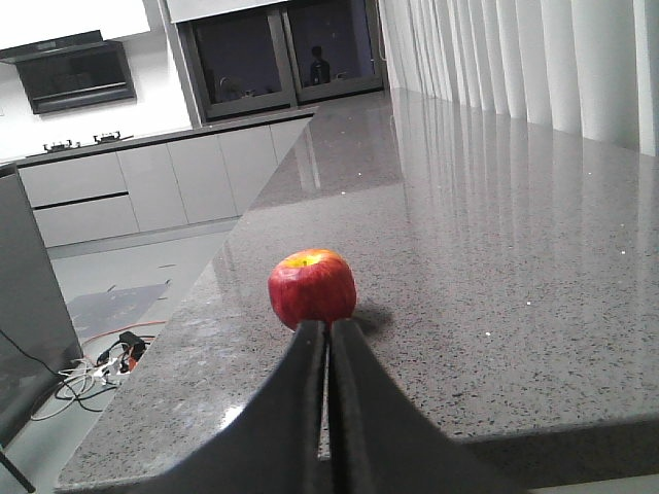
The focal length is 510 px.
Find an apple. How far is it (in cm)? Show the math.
Position in the image: (312, 283)
Endpoints: (270, 294), (353, 280)
Span in pixels = sqrt((353 - 270)^2 + (294 - 280)^2) = 84 px
True span ≈ 6.8 cm
Distance = focal length * true span / span in pixels = 510 * 6.8 / 84 = 41.3 cm
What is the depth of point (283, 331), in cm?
43.8
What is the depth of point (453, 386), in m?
0.326
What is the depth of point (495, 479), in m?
0.066
